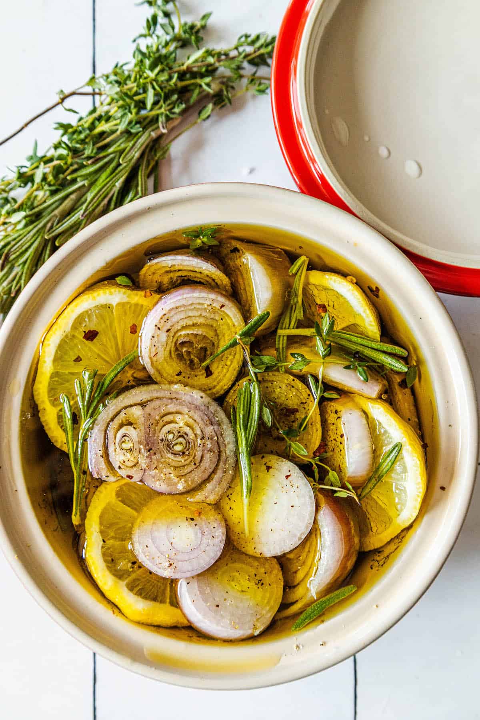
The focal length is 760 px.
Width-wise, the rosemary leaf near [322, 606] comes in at 0.005 m.
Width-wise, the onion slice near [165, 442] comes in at 0.052 m.
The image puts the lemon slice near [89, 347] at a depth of 0.280 m.
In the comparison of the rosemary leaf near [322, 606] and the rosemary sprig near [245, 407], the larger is the rosemary sprig.
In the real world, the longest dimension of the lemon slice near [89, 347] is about 0.059 m.
